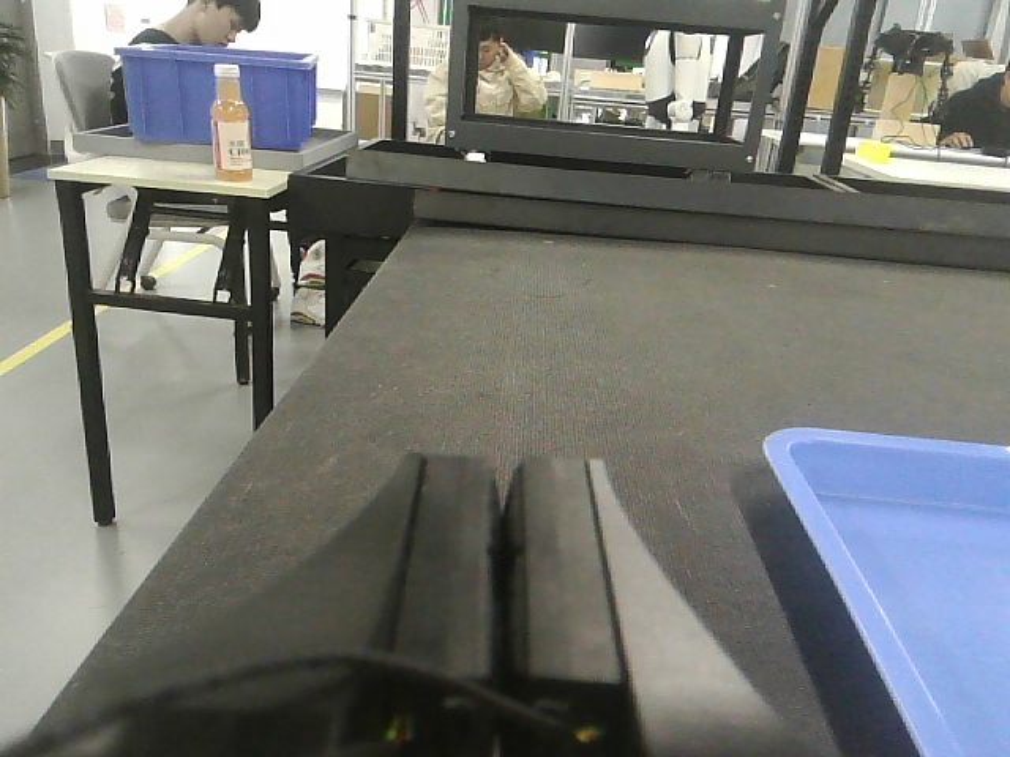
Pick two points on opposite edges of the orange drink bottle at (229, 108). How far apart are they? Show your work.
Real span ≈ 18.1 cm
Edge pixels: (228, 64), (233, 179)
Span in pixels = √((233 - 228)² + (179 - 64)²) = 115 px
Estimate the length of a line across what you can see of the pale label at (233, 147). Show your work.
Real span ≈ 7.5 cm
Edge pixels: (231, 122), (235, 169)
Span in pixels = √((235 - 231)² + (169 - 122)²) = 47 px
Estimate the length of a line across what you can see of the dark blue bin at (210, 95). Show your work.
Real span ≈ 32.5 cm
Edge pixels: (127, 90), (316, 102)
Span in pixels = √((316 - 127)² + (102 - 90)²) = 189 px
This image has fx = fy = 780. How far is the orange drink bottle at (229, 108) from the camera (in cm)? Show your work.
Depth = focal length · real span / span in pixels = 780 · 18.1 / 115 = 122.8 cm
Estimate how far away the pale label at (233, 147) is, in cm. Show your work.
Depth = focal length · real span / span in pixels = 780 · 7.5 / 47 = 124.5 cm
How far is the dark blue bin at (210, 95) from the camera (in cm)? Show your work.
Depth = focal length · real span / span in pixels = 780 · 32.5 / 189 = 134.1 cm
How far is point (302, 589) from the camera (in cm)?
8.0
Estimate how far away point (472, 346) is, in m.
0.613
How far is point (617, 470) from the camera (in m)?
0.437
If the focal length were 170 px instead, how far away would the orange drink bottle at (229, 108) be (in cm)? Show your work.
Depth = focal length · real span / span in pixels = 170 · 18.1 / 115 = 26.8 cm
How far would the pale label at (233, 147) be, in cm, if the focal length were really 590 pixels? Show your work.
Depth = focal length · real span / span in pixels = 590 · 7.5 / 47 = 94.1 cm
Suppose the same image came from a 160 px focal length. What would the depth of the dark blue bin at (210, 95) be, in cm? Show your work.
Depth = focal length · real span / span in pixels = 160 · 32.5 / 189 = 27.5 cm
